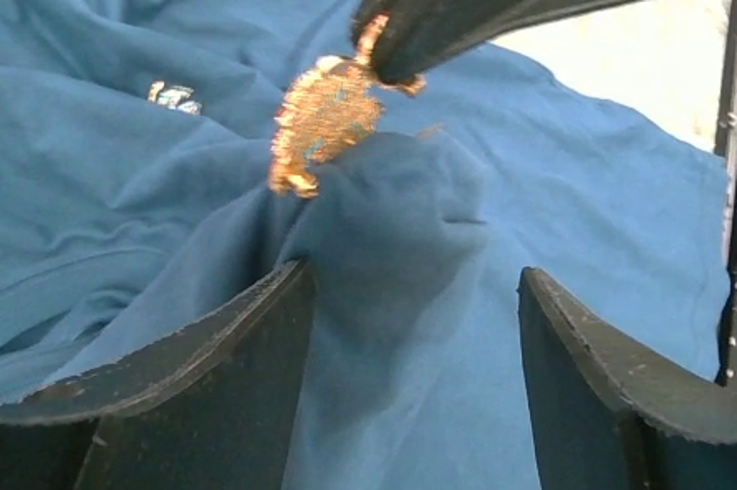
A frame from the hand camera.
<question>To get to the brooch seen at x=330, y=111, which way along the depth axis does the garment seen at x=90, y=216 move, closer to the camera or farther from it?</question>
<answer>Closer</answer>
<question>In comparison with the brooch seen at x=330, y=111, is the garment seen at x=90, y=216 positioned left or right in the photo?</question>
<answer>Left</answer>
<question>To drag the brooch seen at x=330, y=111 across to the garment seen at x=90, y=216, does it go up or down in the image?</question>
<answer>Down</answer>
